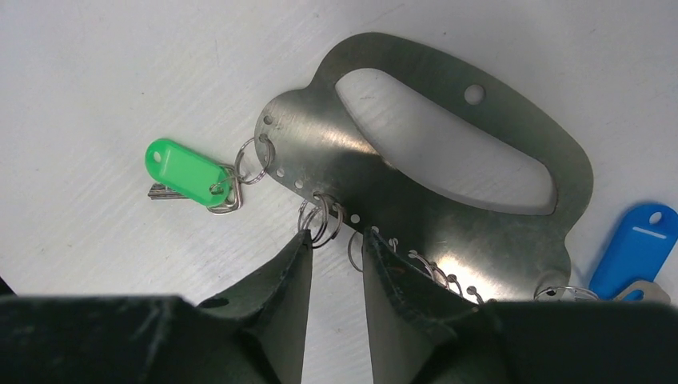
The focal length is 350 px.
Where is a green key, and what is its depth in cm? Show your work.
Pixel: (180, 168)
Endpoints: (146, 152), (228, 193)
Apparent span = √((228 − 146)² + (193 − 152)²) = 92 px
True span ≈ 4.8 cm
Distance = focal length × true span ÷ apparent span = 350 × 4.8 ÷ 92 = 18.3 cm
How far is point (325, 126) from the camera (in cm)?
15.4
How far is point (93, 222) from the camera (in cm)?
19.5
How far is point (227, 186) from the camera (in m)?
0.168
